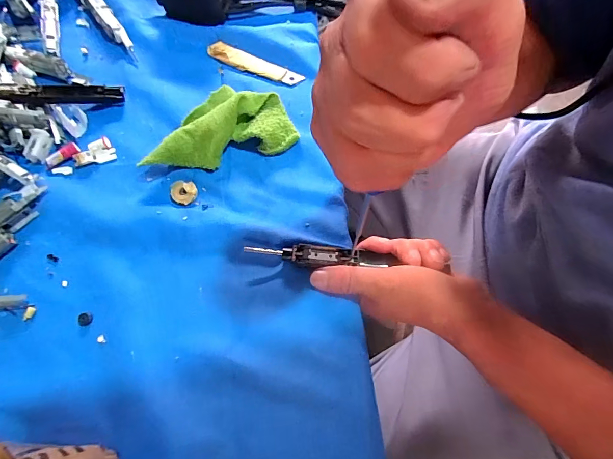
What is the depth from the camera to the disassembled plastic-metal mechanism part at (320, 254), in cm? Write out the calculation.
Edges: (244, 248), (397, 264)
True size across the view ≈ 13.0 cm
Apparent size = sqrt((397 - 244)^2 + (264 - 248)^2) = 154 px
Focal length ≈ 350 px
Depth = focal length * true size / apparent size = 350 * 13.0 / 154 = 29.5 cm
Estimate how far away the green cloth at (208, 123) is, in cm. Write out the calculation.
Edges: (138, 164), (294, 125)
True size across the view ≈ 15.6 cm
Apparent size = sqrt((294 - 138)^2 + (164 - 125)^2) = 161 px
Depth = focal length * true size / apparent size = 350 * 15.6 / 161 = 33.9 cm
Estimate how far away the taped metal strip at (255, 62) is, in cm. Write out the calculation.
Edges: (207, 47), (297, 84)
True size across the view ≈ 10.6 cm
Apparent size = sqrt((297 - 207)^2 + (84 - 47)^2) = 97 px
Depth = focal length * true size / apparent size = 350 * 10.6 / 97 = 38.2 cm
